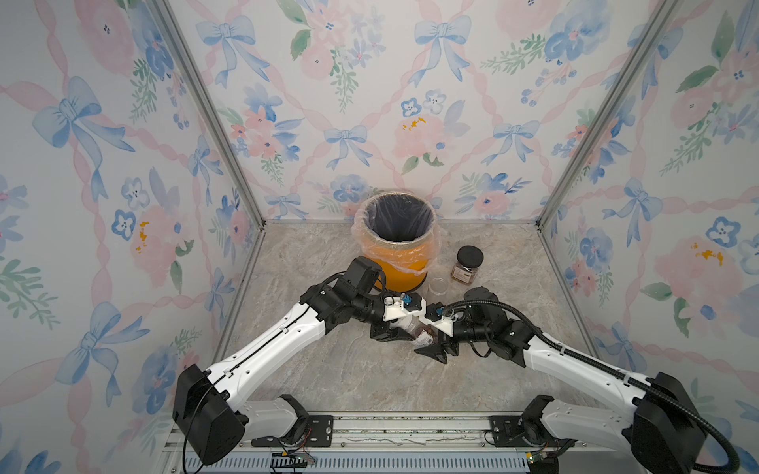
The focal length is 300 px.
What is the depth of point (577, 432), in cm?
56.8
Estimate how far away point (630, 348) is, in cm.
82.6
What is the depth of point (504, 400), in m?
0.811
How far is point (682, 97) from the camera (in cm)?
68.3
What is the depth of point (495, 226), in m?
1.224
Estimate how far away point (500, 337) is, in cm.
60.0
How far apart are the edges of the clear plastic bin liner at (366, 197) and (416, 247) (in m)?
0.237
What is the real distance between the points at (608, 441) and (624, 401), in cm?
12.3
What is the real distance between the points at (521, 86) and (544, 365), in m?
0.768
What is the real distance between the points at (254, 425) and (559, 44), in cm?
112.8
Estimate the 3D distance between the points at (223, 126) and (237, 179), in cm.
18.0
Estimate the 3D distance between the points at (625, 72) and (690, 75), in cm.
16.6
